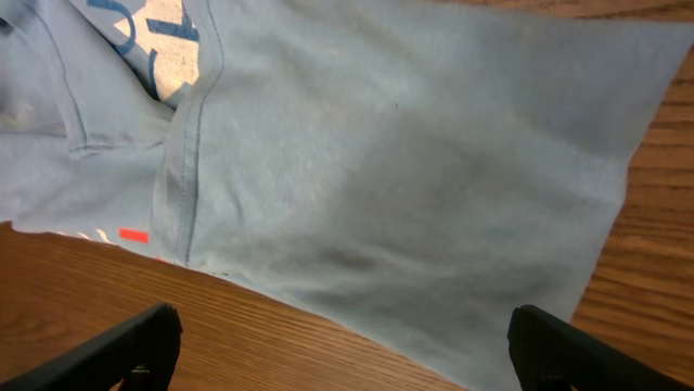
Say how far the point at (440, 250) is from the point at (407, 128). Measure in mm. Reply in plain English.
The point at (440, 250) and the point at (407, 128) are 68 millimetres apart.
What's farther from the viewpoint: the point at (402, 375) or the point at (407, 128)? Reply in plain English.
Comparing how far the point at (402, 375) and the point at (407, 128) are from the camera, the farther is the point at (402, 375).
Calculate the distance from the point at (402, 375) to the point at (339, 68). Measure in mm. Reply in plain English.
The straight-line distance between the point at (402, 375) and the point at (339, 68) is 184 millimetres.
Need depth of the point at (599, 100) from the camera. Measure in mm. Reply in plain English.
In camera coordinates, the point at (599, 100) has a depth of 153 millimetres.
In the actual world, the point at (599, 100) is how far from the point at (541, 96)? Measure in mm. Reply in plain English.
From the point at (599, 100) to the point at (541, 96) it is 23 millimetres.
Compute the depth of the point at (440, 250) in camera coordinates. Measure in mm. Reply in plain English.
As far as I can tell, the point at (440, 250) is 190 millimetres from the camera.
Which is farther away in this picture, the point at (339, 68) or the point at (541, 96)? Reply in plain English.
Of the two, the point at (339, 68) and the point at (541, 96), the farther is the point at (339, 68).
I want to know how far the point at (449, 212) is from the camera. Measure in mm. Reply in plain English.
The range from the camera to the point at (449, 212) is 184 millimetres.
